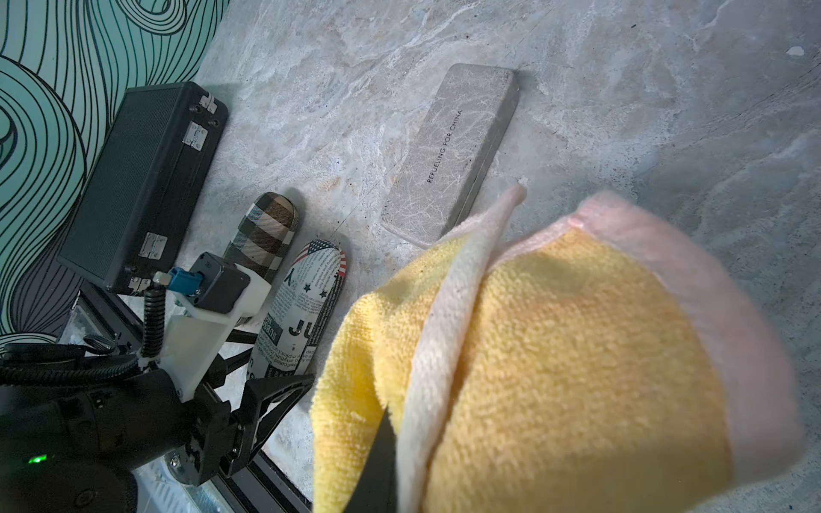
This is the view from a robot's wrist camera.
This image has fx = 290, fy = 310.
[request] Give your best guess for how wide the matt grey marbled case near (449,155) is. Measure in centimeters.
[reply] The matt grey marbled case near (449,155): about 7.4 centimeters.
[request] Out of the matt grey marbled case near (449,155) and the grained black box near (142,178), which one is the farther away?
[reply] It would be the grained black box.
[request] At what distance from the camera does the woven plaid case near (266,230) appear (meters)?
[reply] Approximately 0.327 meters.
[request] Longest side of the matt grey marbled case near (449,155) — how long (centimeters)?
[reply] About 16.5 centimeters.
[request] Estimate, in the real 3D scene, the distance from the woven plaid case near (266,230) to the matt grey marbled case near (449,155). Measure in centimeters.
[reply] They're about 22.0 centimeters apart.
